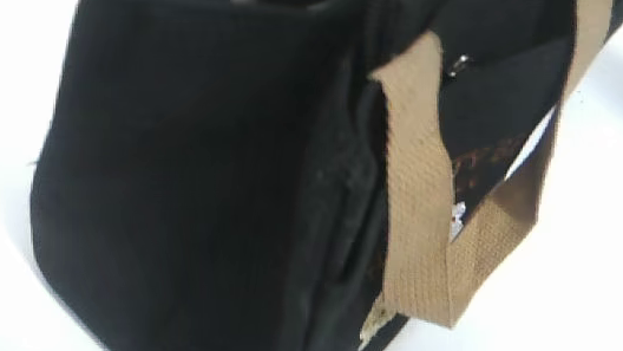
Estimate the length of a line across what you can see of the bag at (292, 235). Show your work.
Actual span ≈ 23.9 cm
Edge pixels: (33, 235), (523, 235)
Span in pixels = 523 - 33 = 490 px
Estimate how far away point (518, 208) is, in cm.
28.2
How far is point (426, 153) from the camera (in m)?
0.183
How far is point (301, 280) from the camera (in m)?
0.184
